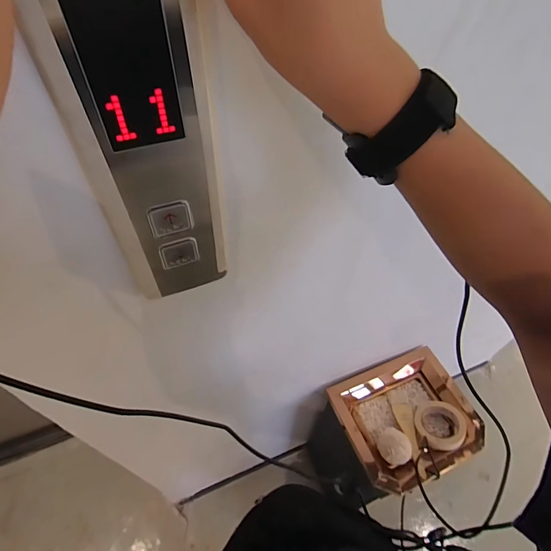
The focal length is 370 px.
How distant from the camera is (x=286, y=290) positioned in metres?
0.524

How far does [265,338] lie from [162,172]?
401 mm

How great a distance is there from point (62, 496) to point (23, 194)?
1441mm

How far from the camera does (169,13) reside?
202 millimetres

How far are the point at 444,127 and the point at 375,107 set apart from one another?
36mm

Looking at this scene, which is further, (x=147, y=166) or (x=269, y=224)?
(x=269, y=224)

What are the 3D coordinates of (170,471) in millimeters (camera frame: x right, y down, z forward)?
(-367, 686, 1285)

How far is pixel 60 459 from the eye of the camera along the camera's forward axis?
1.344m

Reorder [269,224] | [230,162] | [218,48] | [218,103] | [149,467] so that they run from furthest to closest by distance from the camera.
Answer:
1. [149,467]
2. [269,224]
3. [230,162]
4. [218,103]
5. [218,48]

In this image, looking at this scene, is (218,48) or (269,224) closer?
(218,48)

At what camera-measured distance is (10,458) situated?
1.327 meters

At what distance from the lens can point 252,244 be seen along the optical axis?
0.403 meters

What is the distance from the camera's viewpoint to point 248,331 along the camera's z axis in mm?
566

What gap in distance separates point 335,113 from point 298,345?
0.558 meters

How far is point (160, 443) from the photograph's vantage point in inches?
50.41

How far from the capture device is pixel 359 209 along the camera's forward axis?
16.28 inches

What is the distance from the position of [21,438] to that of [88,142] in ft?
5.175

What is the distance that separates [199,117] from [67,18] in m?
0.087

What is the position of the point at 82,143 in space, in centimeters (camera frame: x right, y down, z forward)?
(-12.5, -8.5, 23.8)

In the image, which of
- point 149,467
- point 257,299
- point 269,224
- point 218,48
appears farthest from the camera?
point 149,467

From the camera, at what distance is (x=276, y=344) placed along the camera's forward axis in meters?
0.655

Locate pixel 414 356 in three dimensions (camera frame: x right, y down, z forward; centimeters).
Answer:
(39.1, 22.8, 103.0)
